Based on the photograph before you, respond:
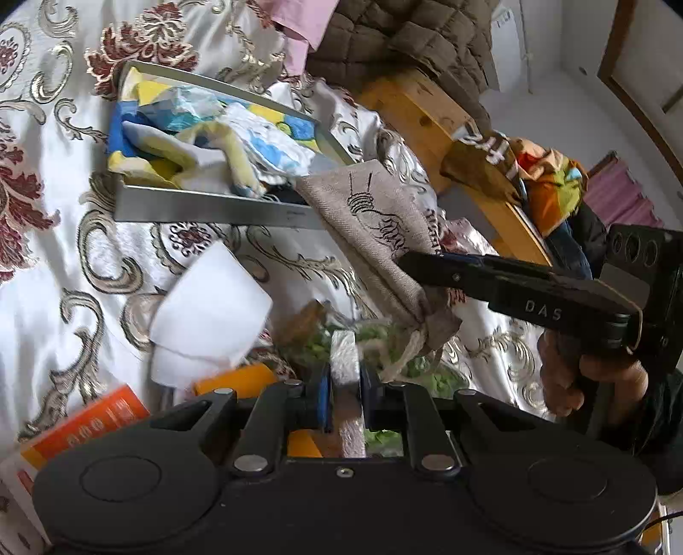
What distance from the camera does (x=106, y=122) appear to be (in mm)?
218

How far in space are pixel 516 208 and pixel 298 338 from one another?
0.538 m

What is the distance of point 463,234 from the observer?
21.33 inches

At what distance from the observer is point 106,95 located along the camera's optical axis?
0.749 ft

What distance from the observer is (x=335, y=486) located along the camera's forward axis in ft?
0.178

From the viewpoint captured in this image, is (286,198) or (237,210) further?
(286,198)

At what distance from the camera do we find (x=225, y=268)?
197mm

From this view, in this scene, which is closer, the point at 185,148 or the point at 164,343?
the point at 164,343

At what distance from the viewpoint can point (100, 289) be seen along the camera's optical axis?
156mm

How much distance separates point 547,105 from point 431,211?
2917 millimetres

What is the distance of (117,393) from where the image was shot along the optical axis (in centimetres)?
10.3

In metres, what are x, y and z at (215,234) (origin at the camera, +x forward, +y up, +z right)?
(0.246, 0.050, -0.108)

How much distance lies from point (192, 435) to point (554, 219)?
655 mm

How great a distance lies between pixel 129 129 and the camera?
7.89 inches

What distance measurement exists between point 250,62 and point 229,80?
0.162ft

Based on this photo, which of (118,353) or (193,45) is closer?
(118,353)

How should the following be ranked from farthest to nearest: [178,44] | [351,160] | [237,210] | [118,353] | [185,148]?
[351,160]
[178,44]
[237,210]
[185,148]
[118,353]

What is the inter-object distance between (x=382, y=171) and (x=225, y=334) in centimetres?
14.8

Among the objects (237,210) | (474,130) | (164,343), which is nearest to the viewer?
(164,343)

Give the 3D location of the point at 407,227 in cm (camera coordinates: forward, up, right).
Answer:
(20.5, 4.4, 4.1)

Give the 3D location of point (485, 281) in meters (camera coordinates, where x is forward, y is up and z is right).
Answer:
(0.169, 0.008, 0.079)

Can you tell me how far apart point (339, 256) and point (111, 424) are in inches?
11.18

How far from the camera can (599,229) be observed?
60.9cm
